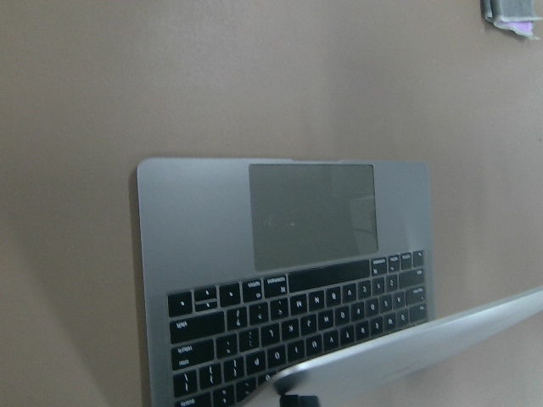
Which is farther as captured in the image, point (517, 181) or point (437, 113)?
point (517, 181)

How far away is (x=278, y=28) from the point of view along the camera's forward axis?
13.18 inches

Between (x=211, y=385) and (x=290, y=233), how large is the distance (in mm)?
130

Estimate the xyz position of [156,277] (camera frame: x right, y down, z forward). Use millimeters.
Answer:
(-79, 49, 270)

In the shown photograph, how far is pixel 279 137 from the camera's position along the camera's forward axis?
0.334 meters

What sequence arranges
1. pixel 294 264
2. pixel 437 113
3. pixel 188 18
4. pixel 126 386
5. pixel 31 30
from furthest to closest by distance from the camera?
pixel 437 113 > pixel 294 264 > pixel 188 18 > pixel 126 386 > pixel 31 30

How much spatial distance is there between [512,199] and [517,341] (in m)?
0.193

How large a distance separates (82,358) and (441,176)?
0.394 meters

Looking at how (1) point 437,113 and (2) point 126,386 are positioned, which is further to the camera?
(1) point 437,113

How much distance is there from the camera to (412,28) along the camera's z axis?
42.7 centimetres

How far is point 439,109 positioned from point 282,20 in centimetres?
21.8

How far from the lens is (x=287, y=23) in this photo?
34.0 centimetres

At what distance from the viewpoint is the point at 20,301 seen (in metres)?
0.235

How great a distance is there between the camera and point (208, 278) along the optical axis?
0.290 meters

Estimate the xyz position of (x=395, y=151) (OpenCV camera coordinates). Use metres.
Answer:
(0.129, -0.057, 0.410)

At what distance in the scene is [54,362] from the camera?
0.799 feet

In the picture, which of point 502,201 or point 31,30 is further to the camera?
point 502,201

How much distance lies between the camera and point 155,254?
270 millimetres

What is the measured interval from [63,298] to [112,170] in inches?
3.42

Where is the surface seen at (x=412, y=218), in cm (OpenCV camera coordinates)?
(14.7, 1.3, 41.1)

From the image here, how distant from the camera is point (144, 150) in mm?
274

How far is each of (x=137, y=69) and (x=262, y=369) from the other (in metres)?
0.242

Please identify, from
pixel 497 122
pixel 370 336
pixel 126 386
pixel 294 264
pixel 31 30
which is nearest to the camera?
pixel 31 30
